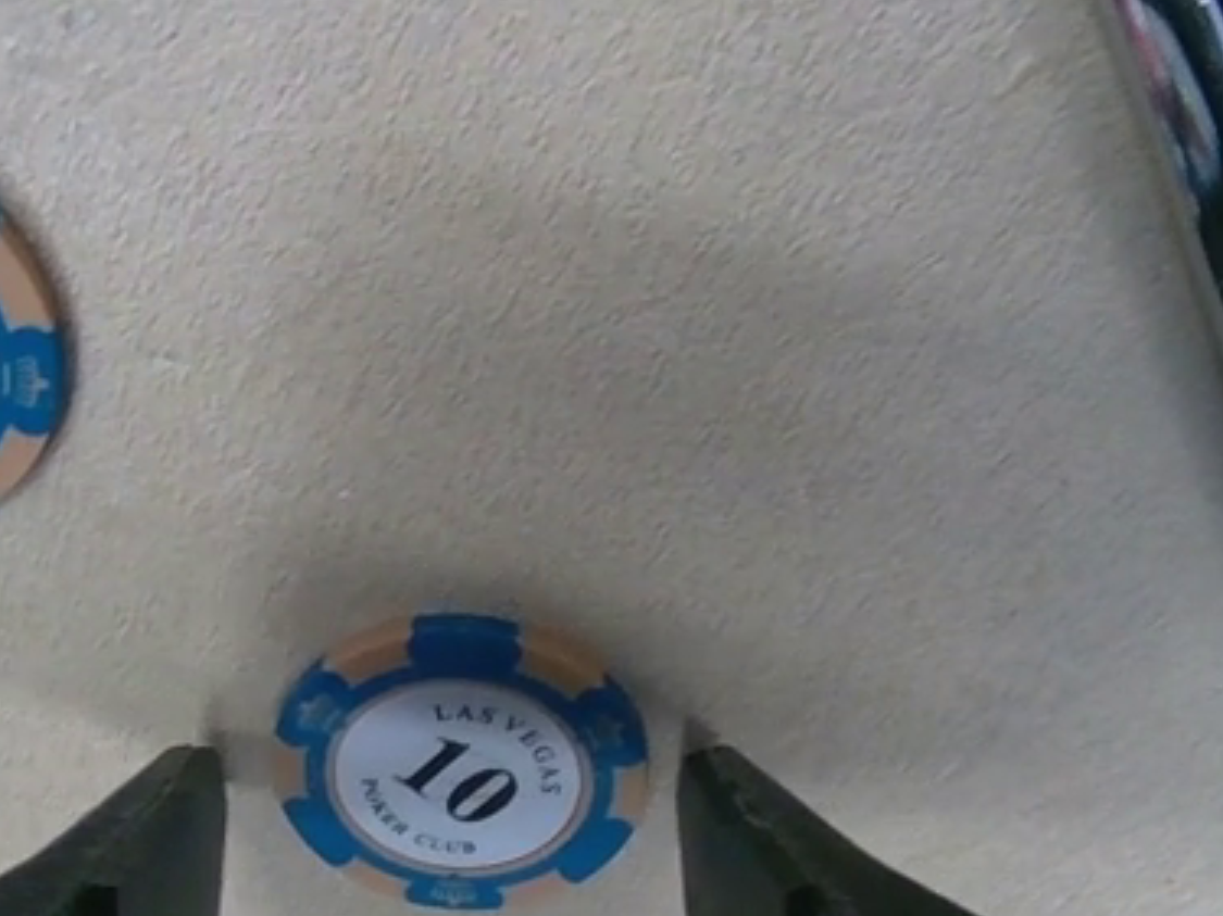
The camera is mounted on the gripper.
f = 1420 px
The physical width of the blue-edged chip at [464, 751] comes out to thirty-nine millimetres.
The depth at the blue-edged chip at [464, 751] is one hundred forty-eight millimetres.
